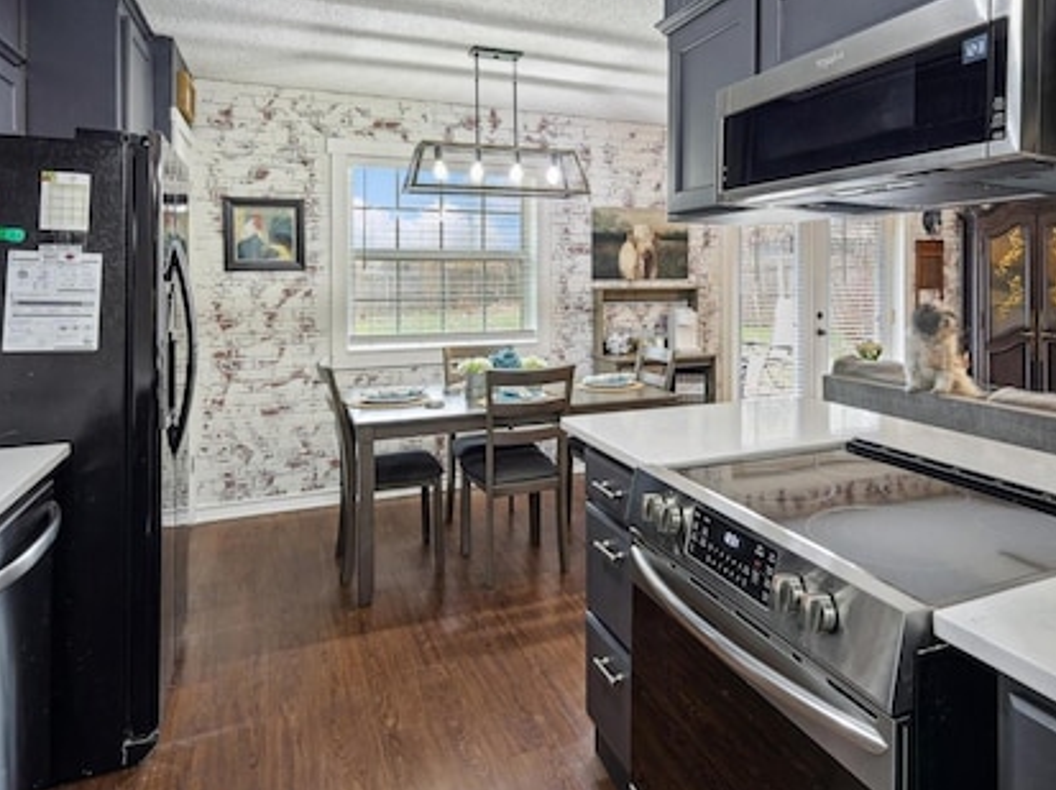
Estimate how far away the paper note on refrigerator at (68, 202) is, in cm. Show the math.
Opposite edges: (65, 171), (65, 232)
Actual size ~ 16.2 cm
Apparent size = 232 - 171 = 61 px
Focal length ~ 780 px
Distance from the camera = focal length * actual size / apparent size = 780 * 16.2 / 61 = 207.1 cm
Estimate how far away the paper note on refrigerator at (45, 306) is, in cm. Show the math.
Opposite edges: (51, 245), (51, 353)
Actual size ~ 28.4 cm
Apparent size = 353 - 245 = 108 px
Distance from the camera = focal length * actual size / apparent size = 780 * 28.4 / 108 = 205.1 cm
